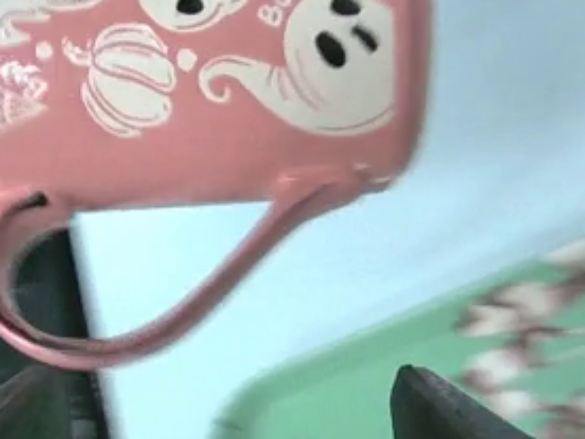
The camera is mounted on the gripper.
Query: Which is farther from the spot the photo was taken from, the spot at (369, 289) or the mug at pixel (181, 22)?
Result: the spot at (369, 289)
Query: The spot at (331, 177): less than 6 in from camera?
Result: no
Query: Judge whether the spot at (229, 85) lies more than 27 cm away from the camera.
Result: no
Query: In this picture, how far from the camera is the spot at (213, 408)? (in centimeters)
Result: 42.3 cm
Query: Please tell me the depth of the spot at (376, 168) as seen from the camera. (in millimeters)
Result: 197 mm
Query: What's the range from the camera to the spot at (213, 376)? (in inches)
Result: 16.9 in
